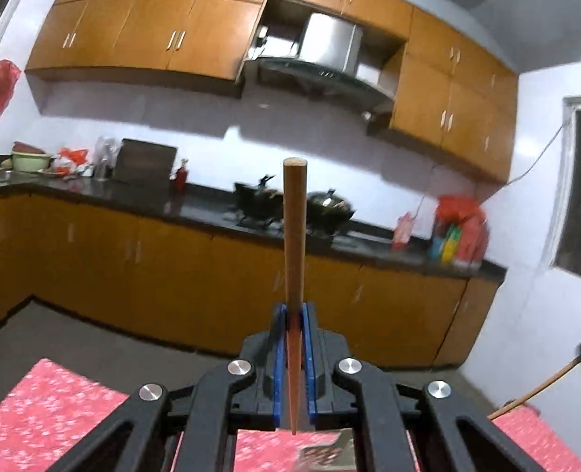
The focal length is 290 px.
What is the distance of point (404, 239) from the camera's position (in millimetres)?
1955

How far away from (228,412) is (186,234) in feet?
4.291

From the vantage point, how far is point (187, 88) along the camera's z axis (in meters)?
1.599

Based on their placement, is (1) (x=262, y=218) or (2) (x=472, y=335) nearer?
(1) (x=262, y=218)

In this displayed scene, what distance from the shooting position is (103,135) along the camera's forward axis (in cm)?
160.9

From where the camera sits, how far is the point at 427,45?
1.425 meters

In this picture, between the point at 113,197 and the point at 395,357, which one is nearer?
the point at 113,197

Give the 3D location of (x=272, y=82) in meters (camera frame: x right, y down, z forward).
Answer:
(-0.113, -0.944, 1.591)

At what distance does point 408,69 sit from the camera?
4.763 feet

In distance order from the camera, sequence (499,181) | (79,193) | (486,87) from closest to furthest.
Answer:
(79,193), (486,87), (499,181)

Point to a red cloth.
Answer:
(52,410)

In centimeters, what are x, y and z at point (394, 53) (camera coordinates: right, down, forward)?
(71.2, -126.4, 160.6)

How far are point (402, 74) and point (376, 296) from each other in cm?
133.2

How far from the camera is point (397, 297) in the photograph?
59.98 inches

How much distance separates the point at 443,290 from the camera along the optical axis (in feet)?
5.139

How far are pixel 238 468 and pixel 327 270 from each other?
3.774ft

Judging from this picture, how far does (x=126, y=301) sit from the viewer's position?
1310 mm

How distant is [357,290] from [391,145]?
43.43 inches
